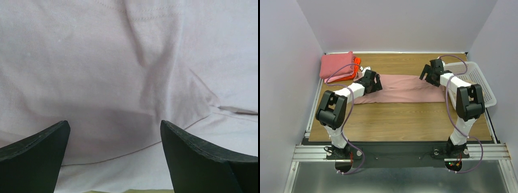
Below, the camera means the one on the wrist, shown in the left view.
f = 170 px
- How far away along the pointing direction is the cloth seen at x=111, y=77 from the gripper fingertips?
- I'd say 0.042 meters.
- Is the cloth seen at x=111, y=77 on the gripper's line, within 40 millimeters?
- yes
